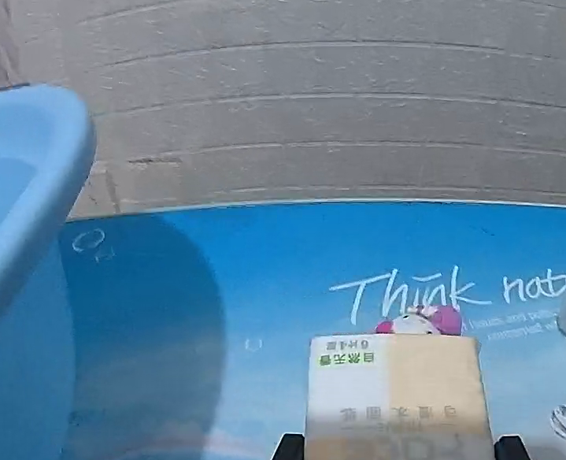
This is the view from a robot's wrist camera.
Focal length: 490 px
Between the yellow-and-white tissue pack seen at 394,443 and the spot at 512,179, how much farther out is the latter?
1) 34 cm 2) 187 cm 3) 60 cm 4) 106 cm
3

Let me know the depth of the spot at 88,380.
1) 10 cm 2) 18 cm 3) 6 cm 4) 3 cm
2

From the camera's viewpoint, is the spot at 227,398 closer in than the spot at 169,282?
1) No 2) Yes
2

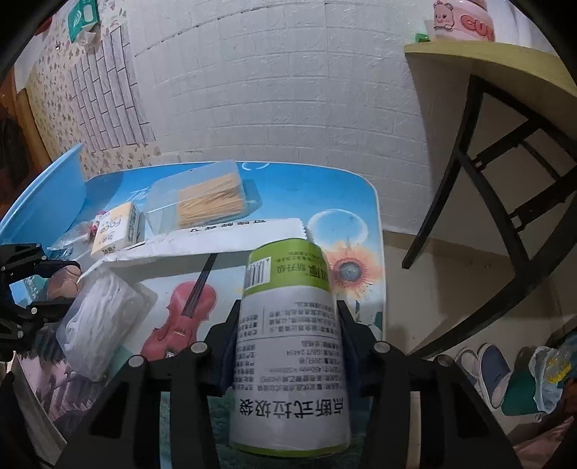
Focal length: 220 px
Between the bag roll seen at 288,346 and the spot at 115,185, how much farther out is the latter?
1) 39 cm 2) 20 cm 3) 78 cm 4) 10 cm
2

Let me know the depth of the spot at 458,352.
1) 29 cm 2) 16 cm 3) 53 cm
3

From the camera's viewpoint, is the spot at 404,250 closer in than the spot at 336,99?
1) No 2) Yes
1

